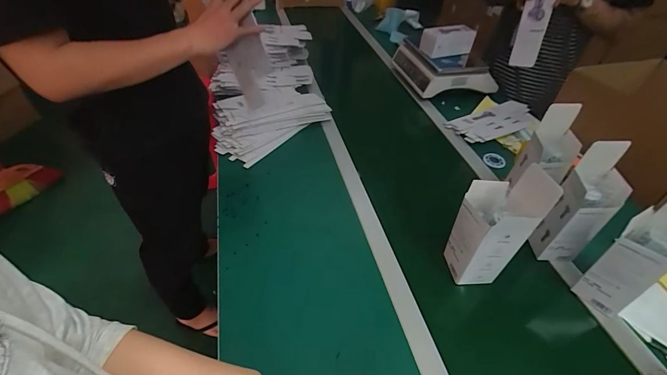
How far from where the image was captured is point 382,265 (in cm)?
70.2

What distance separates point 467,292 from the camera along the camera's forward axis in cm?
80.0

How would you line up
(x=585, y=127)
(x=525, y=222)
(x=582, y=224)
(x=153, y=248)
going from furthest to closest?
(x=153, y=248) → (x=585, y=127) → (x=582, y=224) → (x=525, y=222)

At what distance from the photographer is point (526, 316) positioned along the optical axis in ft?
2.45

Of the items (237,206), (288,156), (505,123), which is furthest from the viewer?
(505,123)

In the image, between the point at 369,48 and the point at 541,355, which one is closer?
the point at 541,355

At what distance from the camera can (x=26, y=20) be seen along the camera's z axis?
1.644 feet

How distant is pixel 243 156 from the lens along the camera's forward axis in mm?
828

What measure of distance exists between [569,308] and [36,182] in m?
2.17

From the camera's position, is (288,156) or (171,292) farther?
(171,292)

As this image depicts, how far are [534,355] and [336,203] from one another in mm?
571

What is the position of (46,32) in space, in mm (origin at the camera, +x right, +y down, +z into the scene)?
(-450, -243, 512)

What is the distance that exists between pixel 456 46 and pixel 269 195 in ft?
2.75

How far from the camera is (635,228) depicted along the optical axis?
51.0 centimetres

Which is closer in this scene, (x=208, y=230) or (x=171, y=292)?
(x=171, y=292)

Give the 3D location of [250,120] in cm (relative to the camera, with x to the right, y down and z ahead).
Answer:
(-22.0, -17.9, 87.3)

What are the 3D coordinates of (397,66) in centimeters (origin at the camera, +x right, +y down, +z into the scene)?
(23.7, -45.0, 121.6)

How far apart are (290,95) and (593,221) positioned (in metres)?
0.80

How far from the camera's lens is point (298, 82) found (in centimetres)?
108.7

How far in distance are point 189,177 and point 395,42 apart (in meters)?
1.09

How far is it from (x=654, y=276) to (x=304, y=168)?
0.68 metres

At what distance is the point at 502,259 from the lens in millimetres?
566

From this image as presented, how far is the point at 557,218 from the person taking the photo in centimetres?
61.5
